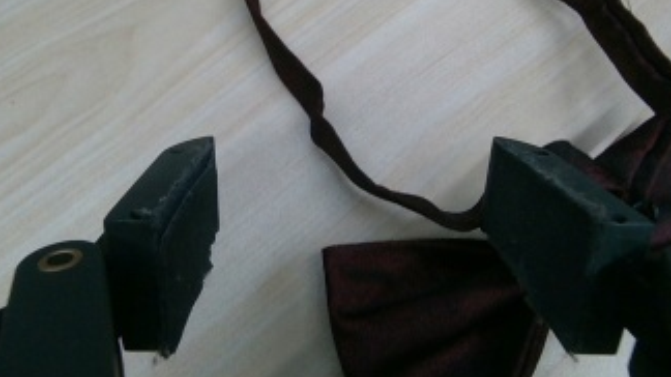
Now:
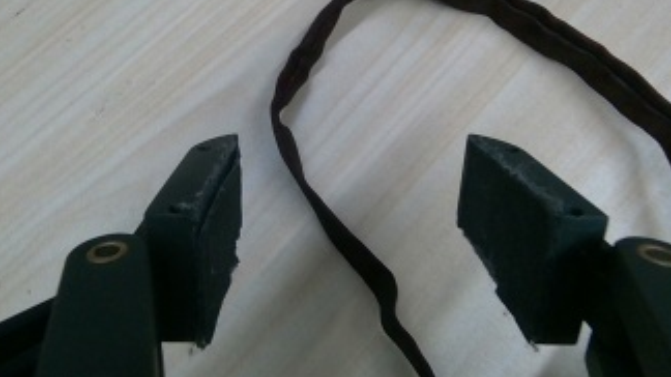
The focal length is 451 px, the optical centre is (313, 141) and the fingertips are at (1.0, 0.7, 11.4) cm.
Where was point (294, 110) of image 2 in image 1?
out of view
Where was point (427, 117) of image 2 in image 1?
out of view
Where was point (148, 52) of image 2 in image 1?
out of view
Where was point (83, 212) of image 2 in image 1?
[73, 47]
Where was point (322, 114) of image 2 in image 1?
out of view
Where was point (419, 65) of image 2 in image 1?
out of view
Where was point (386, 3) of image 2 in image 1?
out of view
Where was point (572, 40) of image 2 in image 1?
out of view
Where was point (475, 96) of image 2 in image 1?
out of view
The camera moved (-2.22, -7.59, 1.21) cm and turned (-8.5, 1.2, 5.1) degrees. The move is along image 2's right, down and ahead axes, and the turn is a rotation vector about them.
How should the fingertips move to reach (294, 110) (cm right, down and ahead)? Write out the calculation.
In image 1: out of view, so can't triangulate
Estimated depth ≈ 15.5 cm
Right of the camera = (x - centre x) × depth / focal length = (294 - 313) × 15.5 / 451 = -0.7 cm
Down from the camera = (y - centre y) × depth / focal length = (110 - 141) × 15.5 / 451 = -1.1 cm
From the fingertips = (right, down, depth) - fingertips = (-0.7, -1.1, 15.5) - (1.0, 0.7, 11.4) = (-1.7, -1.8, 4.1) cm
Between the fingers? no
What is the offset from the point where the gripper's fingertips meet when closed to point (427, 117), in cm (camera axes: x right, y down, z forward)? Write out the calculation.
In image 1: out of view, so can't triangulate
Estimated depth ≈ 15.1 cm
Right of the camera = (x - centre x) × depth / focal length = (427 - 313) × 15.1 / 451 = 3.8 cm
Down from the camera = (y - centre y) × depth / focal length = (117 - 141) × 15.1 / 451 = -0.8 cm
From the fingertips = (right, down, depth) - fingertips = (3.8, -0.8, 15.1) - (1.0, 0.7, 11.4) = (2.8, -1.5, 3.7) cm
Between the fingers? no
